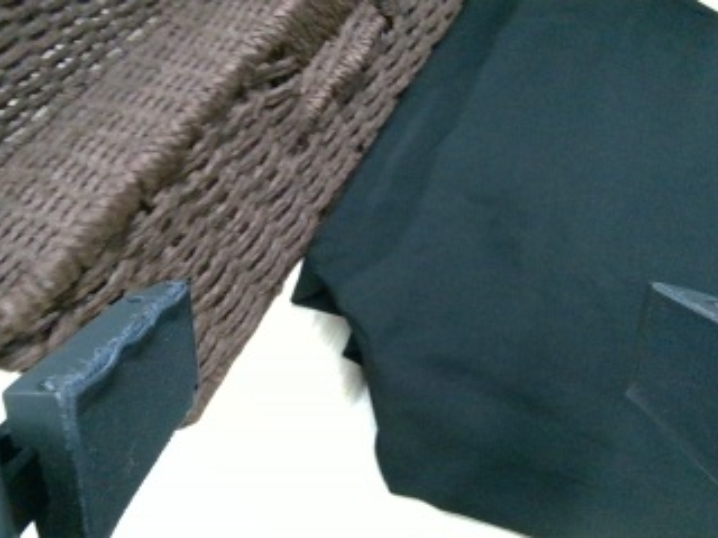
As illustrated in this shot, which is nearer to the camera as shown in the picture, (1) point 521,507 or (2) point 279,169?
(1) point 521,507

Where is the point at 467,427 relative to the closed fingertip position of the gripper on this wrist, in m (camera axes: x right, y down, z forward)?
(0.031, 0.056, 0.079)

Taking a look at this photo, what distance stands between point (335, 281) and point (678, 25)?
0.800 feet

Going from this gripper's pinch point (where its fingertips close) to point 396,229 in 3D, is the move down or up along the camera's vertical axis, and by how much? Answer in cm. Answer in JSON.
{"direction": "up", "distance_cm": 2.7}

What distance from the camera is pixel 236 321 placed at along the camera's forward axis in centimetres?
23.5

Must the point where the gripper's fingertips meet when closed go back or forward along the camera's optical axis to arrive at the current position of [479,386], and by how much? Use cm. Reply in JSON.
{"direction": "forward", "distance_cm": 8.0}

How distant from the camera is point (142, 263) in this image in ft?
0.57

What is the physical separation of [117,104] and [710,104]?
0.39 m

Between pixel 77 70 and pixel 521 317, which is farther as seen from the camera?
pixel 77 70

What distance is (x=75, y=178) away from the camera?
339mm

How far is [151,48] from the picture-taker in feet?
1.34

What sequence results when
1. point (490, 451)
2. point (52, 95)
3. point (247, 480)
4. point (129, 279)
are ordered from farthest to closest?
point (52, 95), point (247, 480), point (490, 451), point (129, 279)

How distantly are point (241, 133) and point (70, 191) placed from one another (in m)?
0.20

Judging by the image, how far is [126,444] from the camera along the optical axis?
71 millimetres

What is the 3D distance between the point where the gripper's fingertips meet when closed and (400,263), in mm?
116

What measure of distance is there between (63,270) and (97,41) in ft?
1.09

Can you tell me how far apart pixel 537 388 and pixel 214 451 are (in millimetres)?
147

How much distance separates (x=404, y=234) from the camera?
0.785 feet

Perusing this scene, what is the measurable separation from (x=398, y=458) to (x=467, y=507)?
0.03m

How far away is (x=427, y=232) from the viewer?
236 mm

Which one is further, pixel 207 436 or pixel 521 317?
pixel 207 436

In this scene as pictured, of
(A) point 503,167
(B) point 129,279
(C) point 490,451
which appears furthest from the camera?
(A) point 503,167

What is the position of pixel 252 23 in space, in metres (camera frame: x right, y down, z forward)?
(-0.087, -0.202, 0.400)

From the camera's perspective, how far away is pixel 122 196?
153 mm

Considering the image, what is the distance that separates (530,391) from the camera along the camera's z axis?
190 mm

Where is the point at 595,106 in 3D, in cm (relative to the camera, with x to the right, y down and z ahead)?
(12.5, -8.6, 25.3)

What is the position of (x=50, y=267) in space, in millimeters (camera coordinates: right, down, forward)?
(-89, 0, 141)
